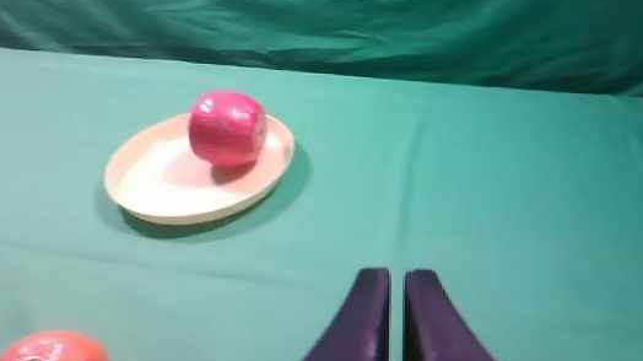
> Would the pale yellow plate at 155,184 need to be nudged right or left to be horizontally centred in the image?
Right.
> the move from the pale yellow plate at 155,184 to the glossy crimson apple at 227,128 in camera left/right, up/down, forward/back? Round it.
3 inches to the right, 2 inches up and 1 inch back.
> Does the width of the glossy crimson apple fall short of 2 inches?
No.
